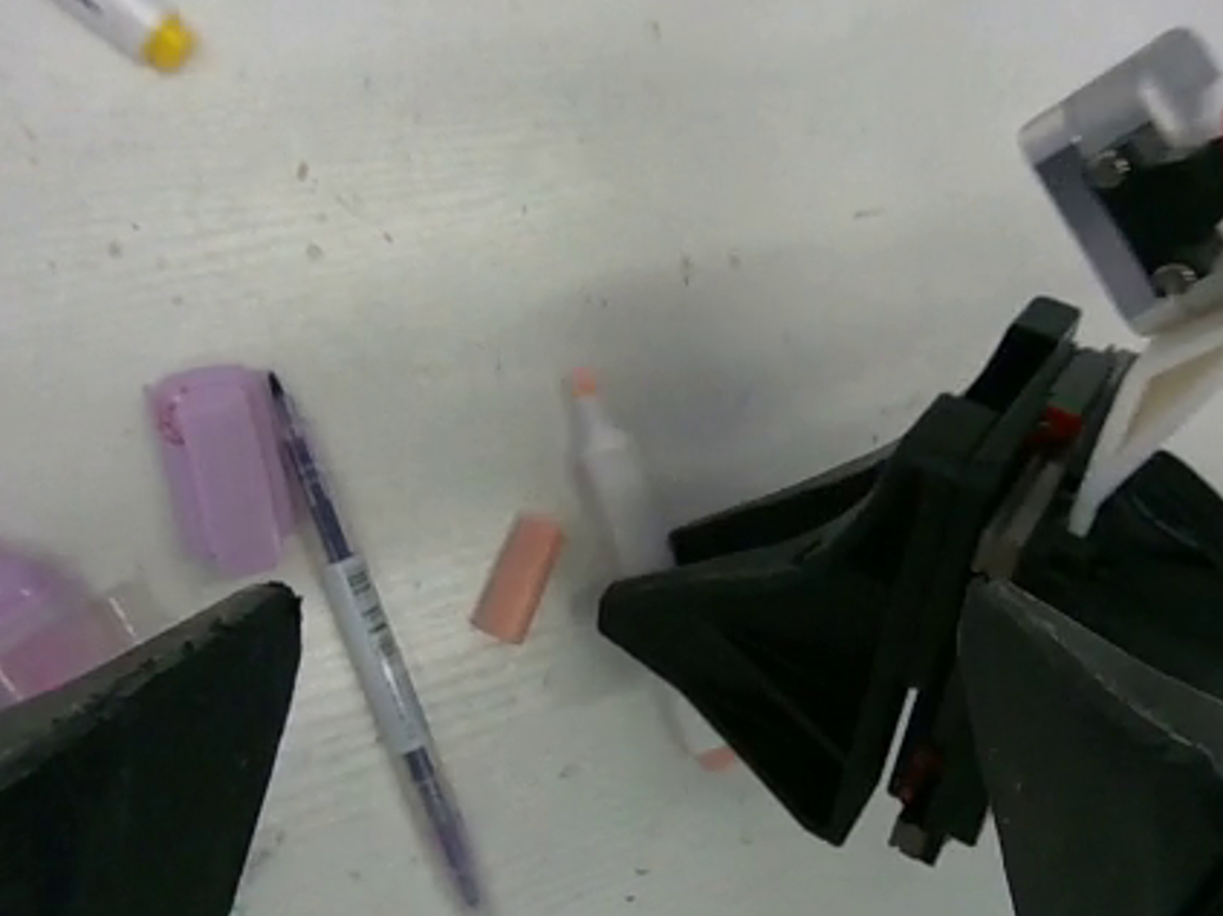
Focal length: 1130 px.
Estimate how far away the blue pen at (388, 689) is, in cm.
27.6
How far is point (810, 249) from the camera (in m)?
0.323
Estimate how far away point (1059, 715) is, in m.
0.114
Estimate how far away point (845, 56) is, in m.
0.329
